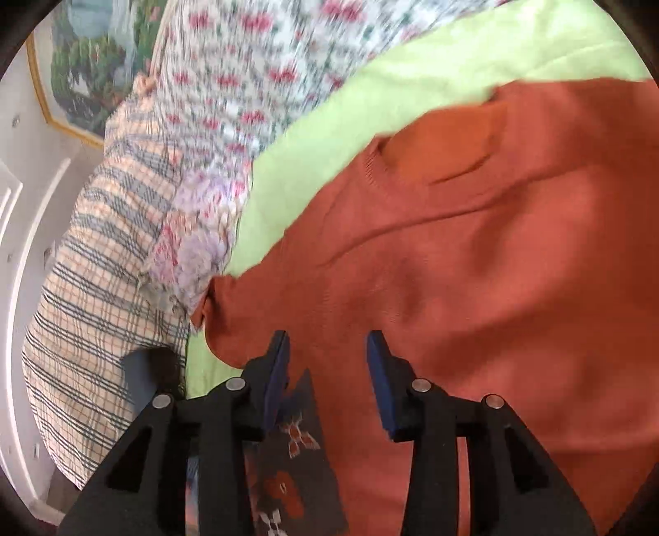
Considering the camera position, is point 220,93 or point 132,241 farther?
point 132,241

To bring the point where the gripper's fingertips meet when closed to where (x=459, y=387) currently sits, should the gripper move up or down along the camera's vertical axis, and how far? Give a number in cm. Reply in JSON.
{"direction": "down", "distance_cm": 3.3}

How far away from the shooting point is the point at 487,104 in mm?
130

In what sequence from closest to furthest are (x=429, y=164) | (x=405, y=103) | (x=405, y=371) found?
(x=405, y=371) → (x=429, y=164) → (x=405, y=103)

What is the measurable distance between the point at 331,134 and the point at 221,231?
15.07 inches

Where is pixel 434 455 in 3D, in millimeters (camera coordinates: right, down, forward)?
(28, 48, 48)

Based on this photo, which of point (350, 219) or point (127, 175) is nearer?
point (350, 219)

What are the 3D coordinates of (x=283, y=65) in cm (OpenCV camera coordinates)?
(-6.5, -31.0, 28.4)

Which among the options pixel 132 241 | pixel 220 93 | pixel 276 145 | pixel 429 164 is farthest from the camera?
pixel 132 241

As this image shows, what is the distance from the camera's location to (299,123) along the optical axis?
394 millimetres

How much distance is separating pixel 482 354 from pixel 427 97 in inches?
9.46

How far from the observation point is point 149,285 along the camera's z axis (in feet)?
1.834

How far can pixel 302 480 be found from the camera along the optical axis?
172 millimetres

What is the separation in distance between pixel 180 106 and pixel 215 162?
0.204 metres

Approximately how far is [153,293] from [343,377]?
0.619 m

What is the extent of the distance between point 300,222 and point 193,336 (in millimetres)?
475

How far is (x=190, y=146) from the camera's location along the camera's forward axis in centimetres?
54.5

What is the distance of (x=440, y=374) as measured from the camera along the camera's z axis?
136 millimetres

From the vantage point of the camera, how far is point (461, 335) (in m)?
0.136

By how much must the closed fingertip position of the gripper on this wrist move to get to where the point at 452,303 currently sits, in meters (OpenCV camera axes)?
(0.080, -0.016, 0.018)

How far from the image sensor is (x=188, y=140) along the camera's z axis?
0.521 meters

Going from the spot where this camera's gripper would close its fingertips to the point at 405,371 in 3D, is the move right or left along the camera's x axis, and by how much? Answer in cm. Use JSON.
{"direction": "right", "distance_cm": 2.9}

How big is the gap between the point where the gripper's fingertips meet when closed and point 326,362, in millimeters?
89

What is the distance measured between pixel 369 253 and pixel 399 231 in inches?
1.31

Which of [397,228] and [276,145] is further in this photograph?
[276,145]

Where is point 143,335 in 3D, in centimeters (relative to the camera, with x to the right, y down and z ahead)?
(-45.9, 16.1, 49.7)

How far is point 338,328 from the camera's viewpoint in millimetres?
211
